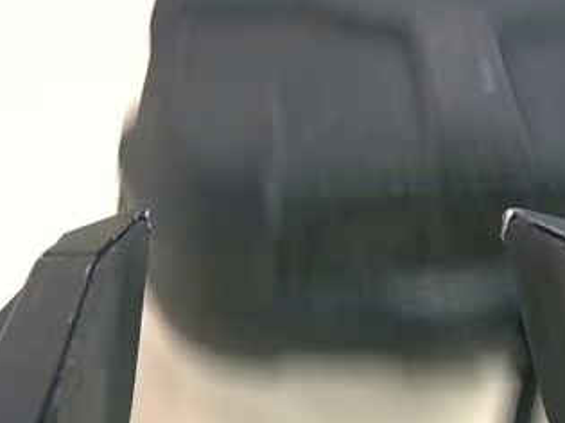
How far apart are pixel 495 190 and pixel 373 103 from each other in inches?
1.12

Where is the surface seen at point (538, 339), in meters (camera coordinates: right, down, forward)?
(0.033, 0.017, 0.092)

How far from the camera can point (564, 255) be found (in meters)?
0.09

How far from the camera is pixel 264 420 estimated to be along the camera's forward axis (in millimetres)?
158

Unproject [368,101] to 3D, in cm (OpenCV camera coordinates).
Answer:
(1.6, -2.1, 13.4)

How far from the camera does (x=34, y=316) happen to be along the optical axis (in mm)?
69

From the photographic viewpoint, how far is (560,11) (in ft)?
0.51

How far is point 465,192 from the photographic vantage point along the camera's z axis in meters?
0.12

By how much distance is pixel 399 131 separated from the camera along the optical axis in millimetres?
129

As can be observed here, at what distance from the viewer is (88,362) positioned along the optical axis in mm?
70

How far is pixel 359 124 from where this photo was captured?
130mm

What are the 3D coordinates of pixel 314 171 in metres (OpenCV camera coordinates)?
(0.006, -0.007, 0.124)

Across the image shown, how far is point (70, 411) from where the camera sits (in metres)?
0.07
